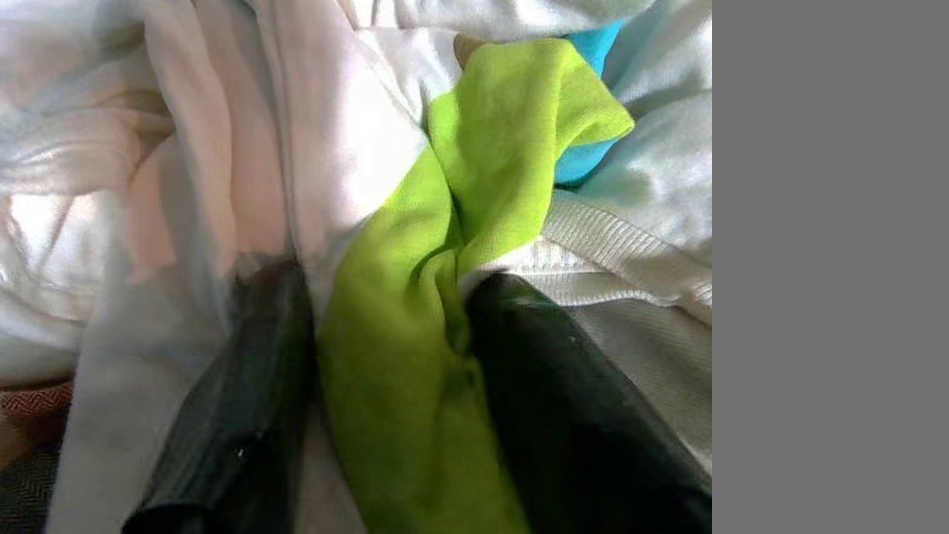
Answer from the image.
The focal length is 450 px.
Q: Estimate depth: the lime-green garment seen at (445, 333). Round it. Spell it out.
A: Eight centimetres.
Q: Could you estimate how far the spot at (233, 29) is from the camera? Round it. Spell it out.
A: Ten centimetres.
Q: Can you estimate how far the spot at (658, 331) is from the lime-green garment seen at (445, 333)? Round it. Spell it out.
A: Five centimetres.
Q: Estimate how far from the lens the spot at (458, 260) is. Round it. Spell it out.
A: Nine centimetres.
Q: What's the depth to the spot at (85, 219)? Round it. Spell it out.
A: Ten centimetres.
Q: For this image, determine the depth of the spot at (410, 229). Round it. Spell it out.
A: Nine centimetres.
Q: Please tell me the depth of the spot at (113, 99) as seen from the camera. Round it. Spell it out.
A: Eleven centimetres.
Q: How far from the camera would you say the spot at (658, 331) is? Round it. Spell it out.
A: Nine centimetres.
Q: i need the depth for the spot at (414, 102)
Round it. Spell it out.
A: Ten centimetres.
